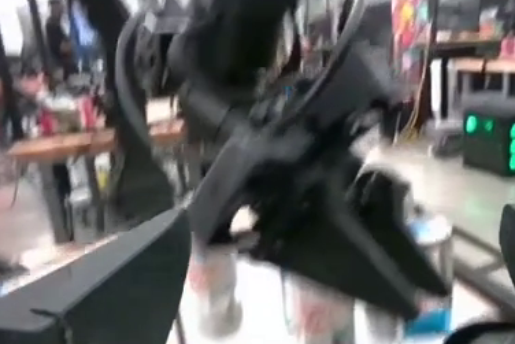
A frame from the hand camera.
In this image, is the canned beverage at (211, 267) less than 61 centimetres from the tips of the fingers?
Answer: Yes
